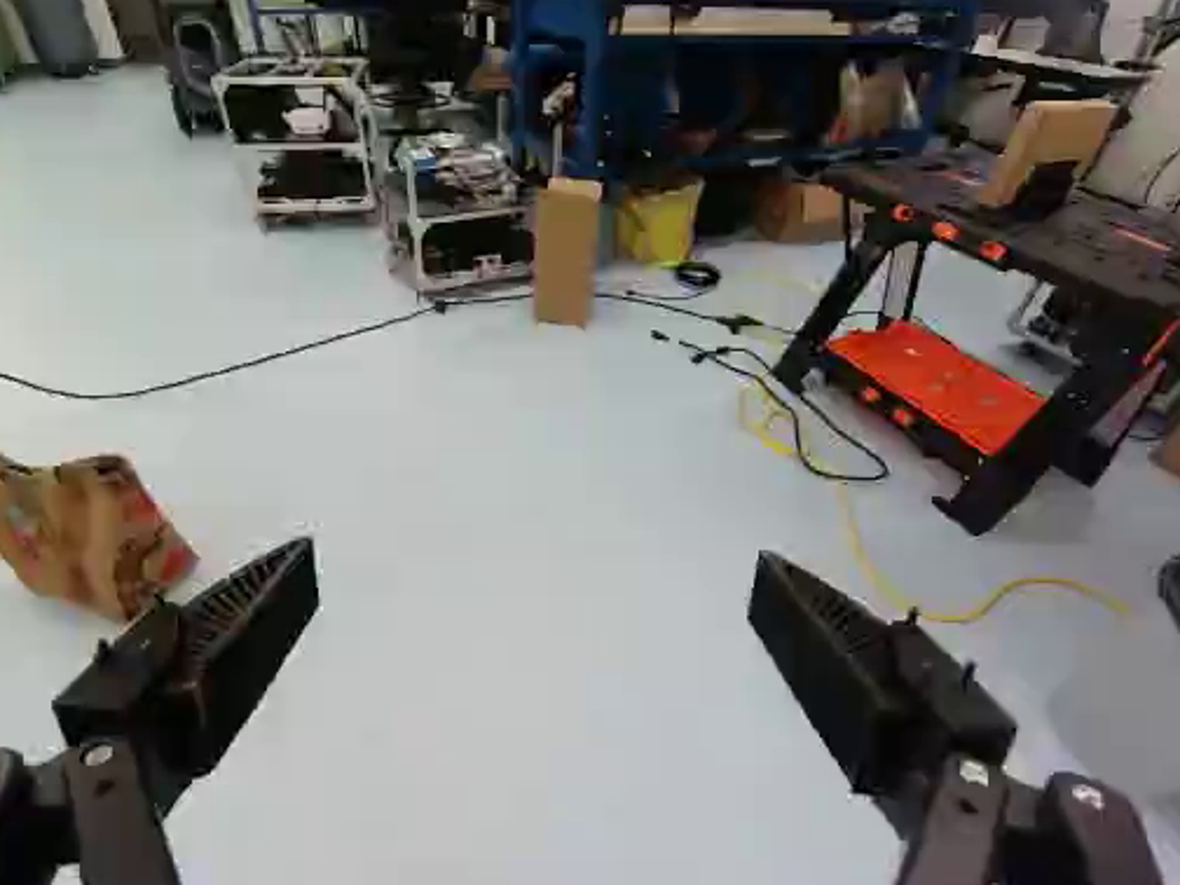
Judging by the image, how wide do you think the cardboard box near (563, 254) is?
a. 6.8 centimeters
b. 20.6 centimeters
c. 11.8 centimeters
b
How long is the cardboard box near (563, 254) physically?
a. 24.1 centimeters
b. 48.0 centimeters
b
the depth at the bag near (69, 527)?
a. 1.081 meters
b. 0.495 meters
a
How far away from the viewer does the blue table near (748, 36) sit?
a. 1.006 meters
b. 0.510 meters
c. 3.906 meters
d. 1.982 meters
d
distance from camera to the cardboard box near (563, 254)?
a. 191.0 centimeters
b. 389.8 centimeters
a
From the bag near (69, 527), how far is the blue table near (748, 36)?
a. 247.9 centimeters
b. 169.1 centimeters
a
